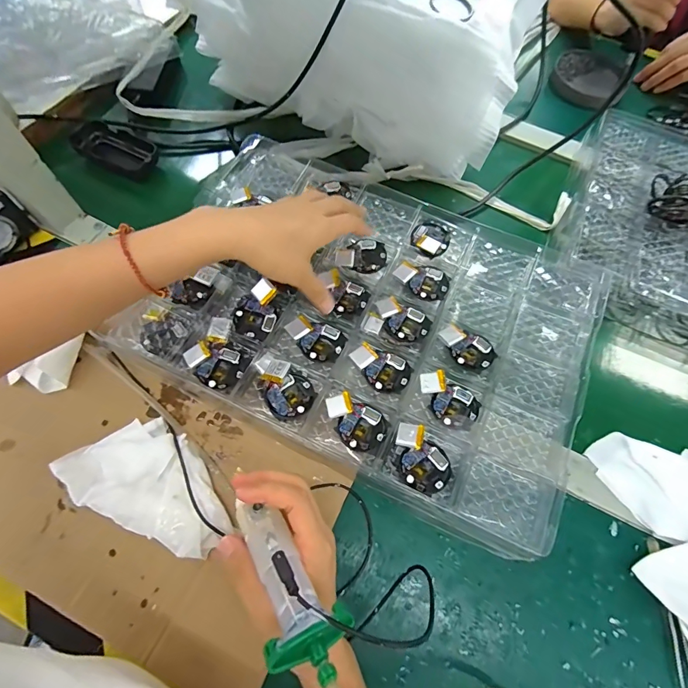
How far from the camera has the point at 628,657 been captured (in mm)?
323

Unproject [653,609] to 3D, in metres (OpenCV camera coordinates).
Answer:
(0.268, 0.230, 0.335)

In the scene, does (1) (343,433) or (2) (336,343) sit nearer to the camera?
(1) (343,433)

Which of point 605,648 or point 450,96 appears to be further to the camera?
point 450,96

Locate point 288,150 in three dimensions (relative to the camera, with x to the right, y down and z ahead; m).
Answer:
(-0.073, -0.254, 0.508)

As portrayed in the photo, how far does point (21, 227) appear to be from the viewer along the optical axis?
0.429 metres

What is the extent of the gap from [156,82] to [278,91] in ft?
0.627

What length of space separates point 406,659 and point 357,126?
565mm

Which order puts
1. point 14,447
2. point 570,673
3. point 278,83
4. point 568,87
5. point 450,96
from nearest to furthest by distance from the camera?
point 570,673
point 14,447
point 450,96
point 278,83
point 568,87

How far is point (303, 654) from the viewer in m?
0.212

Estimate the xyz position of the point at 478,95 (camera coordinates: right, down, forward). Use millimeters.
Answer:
(146, -269, 420)

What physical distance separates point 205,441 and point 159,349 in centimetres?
9.8

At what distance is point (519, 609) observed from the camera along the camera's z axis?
332 millimetres

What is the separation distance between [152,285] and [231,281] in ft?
0.410

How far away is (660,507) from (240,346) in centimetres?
42.1

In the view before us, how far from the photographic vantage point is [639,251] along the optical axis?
46.2cm

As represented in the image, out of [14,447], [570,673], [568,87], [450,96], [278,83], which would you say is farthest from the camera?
[568,87]

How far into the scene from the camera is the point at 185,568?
32.7 centimetres

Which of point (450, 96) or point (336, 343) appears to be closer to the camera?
point (336, 343)

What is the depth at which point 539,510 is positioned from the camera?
1.062 ft

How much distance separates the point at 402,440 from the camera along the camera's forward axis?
337 millimetres

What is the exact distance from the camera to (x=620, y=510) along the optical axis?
1.191ft

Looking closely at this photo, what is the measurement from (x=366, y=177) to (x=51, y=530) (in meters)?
0.495
